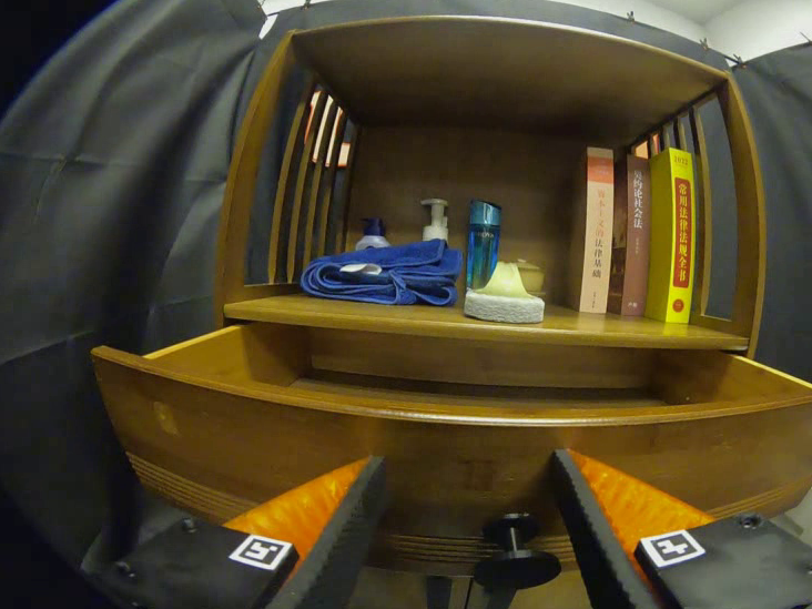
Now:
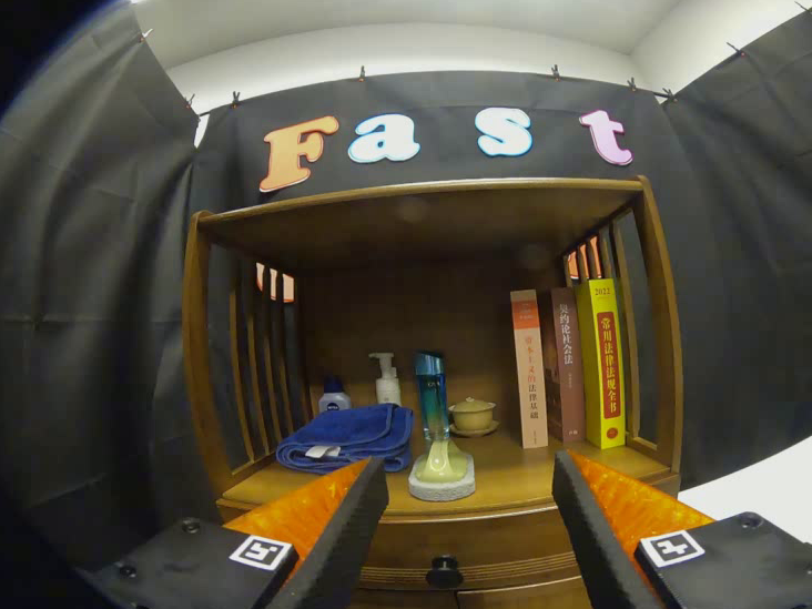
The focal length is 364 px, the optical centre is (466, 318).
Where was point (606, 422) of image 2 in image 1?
[673, 291]
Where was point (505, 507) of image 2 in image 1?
[579, 334]
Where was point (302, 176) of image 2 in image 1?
hidden
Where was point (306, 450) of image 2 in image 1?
[341, 267]
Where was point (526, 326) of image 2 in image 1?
[600, 180]
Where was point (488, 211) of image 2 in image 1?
[584, 63]
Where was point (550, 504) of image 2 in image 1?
[630, 338]
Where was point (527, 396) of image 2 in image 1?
[591, 252]
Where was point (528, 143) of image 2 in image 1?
hidden
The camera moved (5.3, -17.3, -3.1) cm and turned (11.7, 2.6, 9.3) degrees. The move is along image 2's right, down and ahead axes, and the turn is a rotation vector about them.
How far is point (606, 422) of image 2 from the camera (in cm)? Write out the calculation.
In image 1: (673, 291)
Lens distortion: too large to triangulate
Depth ≈ 48.6 cm
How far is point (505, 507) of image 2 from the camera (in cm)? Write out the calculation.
In image 1: (579, 334)
Lens distortion: too large to triangulate
Depth ≈ 34.8 cm
